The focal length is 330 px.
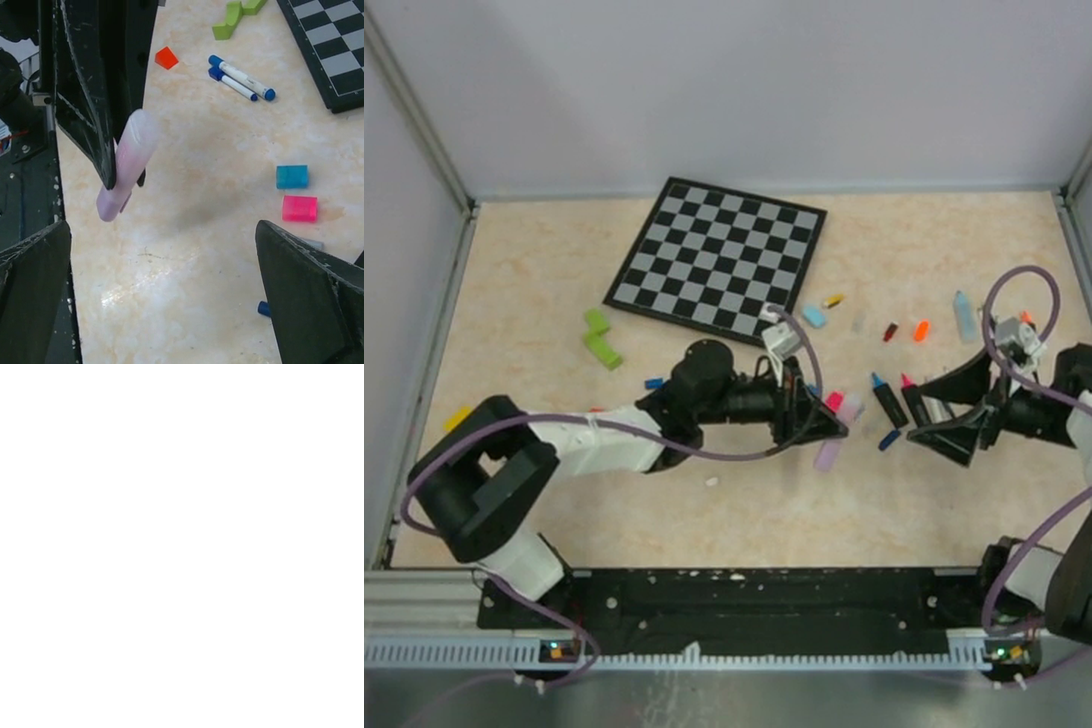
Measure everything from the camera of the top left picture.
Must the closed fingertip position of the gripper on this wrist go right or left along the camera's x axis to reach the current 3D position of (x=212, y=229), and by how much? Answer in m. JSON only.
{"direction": "right", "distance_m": 0.041}

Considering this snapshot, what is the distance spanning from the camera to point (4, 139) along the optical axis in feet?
1.947

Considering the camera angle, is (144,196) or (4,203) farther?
(4,203)

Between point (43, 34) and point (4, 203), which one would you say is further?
point (4, 203)

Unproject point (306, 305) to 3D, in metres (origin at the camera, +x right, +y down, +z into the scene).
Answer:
(0.036, 0.036, 0.096)

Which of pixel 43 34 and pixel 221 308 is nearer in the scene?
pixel 43 34

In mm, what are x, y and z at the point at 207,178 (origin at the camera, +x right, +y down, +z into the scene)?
(30, -4, 390)

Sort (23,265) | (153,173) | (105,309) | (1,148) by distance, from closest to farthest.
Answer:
1. (23,265)
2. (105,309)
3. (153,173)
4. (1,148)

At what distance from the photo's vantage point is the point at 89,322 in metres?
0.331

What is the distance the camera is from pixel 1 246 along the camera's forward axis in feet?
1.416

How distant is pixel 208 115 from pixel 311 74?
0.137m

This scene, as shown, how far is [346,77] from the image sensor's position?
0.382 m

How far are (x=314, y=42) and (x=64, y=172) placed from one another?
39.7 centimetres

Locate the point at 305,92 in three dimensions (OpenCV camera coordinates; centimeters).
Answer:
(15.6, -11.3, 42.0)

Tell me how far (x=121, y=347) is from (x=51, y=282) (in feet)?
0.718

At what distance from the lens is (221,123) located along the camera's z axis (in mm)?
439

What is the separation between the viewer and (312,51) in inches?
16.87

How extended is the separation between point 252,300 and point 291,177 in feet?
0.422

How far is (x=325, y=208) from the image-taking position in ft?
1.047

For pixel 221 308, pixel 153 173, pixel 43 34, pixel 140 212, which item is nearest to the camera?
pixel 43 34

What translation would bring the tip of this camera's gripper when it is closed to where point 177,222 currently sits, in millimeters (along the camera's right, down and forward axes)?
(3, 24, 219)

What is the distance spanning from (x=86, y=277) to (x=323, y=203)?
0.264 meters

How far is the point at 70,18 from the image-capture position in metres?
0.181

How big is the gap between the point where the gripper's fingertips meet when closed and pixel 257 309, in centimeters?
17.9

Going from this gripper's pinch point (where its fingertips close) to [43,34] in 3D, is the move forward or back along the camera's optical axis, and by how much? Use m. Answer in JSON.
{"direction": "forward", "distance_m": 0.062}

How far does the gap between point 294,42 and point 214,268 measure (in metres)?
0.359

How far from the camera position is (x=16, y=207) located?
1.546ft
